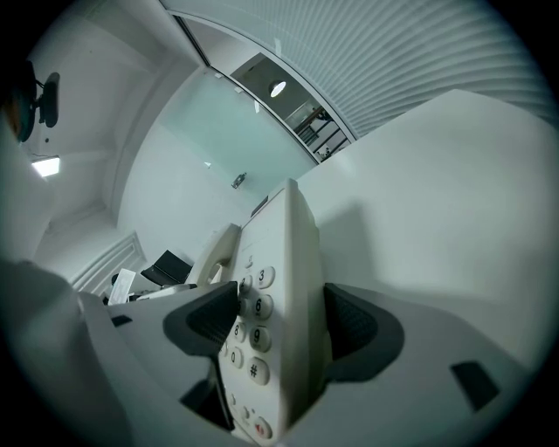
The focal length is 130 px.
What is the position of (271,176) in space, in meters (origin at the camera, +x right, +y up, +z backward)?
(-0.114, 0.476, -1.350)

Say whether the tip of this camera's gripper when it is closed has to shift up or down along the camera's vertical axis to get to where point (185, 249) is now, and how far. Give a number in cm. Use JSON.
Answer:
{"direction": "down", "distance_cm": 34.1}

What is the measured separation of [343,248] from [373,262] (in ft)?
0.133

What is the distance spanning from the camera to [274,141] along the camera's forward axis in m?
1.212

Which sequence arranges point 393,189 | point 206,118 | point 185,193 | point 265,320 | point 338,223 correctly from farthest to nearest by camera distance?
1. point 185,193
2. point 206,118
3. point 338,223
4. point 393,189
5. point 265,320

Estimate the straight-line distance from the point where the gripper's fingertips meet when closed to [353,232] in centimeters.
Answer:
10.4

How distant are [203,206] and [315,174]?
1.454 metres

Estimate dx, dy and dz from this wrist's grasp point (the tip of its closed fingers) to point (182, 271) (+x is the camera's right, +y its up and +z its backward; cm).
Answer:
(-126.6, -57.8, -128.2)

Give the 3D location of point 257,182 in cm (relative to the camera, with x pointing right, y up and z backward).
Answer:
(-26.3, 42.3, -135.6)

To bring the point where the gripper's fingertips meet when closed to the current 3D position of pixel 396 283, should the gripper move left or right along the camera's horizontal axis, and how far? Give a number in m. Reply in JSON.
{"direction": "right", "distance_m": 0.092}

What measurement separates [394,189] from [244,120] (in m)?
1.457

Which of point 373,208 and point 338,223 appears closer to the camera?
point 373,208

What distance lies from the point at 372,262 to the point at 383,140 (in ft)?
0.782

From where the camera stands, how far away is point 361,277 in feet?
0.336

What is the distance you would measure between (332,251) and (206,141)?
1.540 meters

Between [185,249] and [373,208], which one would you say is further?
[185,249]

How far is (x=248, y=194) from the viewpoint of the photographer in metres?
1.400

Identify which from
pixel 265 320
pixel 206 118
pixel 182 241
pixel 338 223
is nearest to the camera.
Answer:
pixel 265 320

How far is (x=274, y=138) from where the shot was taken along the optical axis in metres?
1.198

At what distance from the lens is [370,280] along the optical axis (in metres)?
0.093

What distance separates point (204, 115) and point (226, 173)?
0.660m

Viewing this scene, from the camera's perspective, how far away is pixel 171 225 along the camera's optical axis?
4.770 feet

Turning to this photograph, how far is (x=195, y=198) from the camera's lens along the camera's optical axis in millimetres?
1353

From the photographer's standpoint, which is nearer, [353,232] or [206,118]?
[353,232]

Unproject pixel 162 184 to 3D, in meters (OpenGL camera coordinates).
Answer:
(-1.437, 0.445, -1.227)

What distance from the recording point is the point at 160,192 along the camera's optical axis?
126.3 cm

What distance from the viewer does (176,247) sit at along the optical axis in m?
1.595
